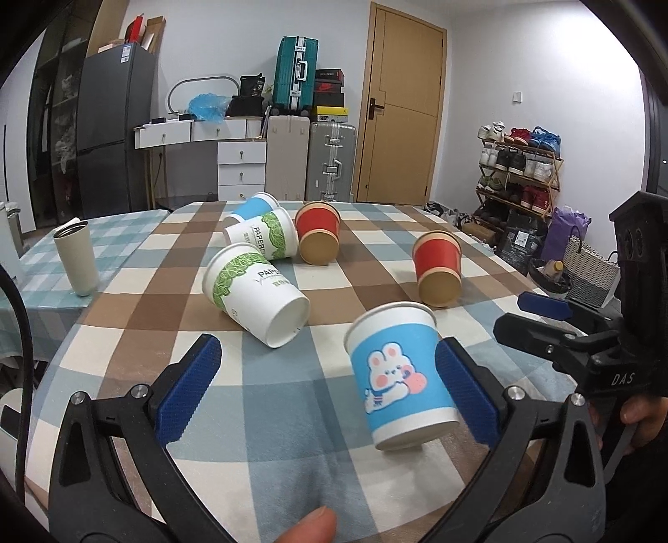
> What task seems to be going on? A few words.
Picking up paper cups
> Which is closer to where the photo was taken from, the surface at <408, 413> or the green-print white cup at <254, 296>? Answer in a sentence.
The surface at <408, 413> and the green-print white cup at <254, 296> differ in depth, and the closer of them is the surface at <408, 413>.
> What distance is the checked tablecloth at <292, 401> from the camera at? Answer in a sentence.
The camera depth at the checked tablecloth at <292, 401> is 0.19 m.
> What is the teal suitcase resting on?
The teal suitcase is on top of other upright suitcases.
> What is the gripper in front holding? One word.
Nothing
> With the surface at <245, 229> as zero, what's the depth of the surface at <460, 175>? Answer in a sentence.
The depth of the surface at <460, 175> exceeds that of the surface at <245, 229> by 2.40 m.
